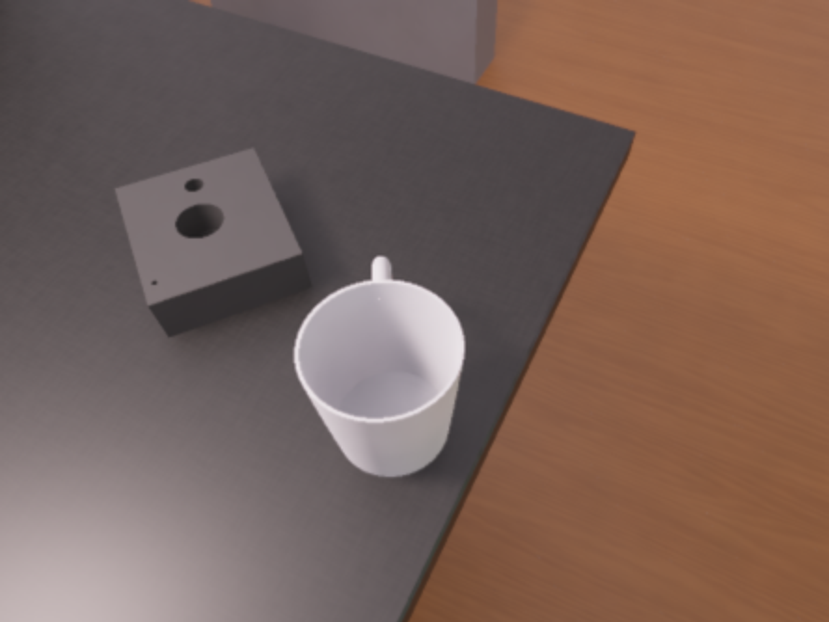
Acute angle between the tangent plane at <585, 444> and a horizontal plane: 0 degrees
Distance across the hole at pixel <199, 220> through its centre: 0.033 m
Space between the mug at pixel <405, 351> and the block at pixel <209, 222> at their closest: 0.061 m
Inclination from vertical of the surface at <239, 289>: 0 degrees
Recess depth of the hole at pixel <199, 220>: 0.026 m
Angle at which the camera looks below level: 54 degrees
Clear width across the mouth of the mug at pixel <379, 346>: 0.084 m
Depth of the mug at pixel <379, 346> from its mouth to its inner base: 0.083 m
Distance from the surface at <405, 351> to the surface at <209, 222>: 0.191 m
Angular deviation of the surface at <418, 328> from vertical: 5 degrees
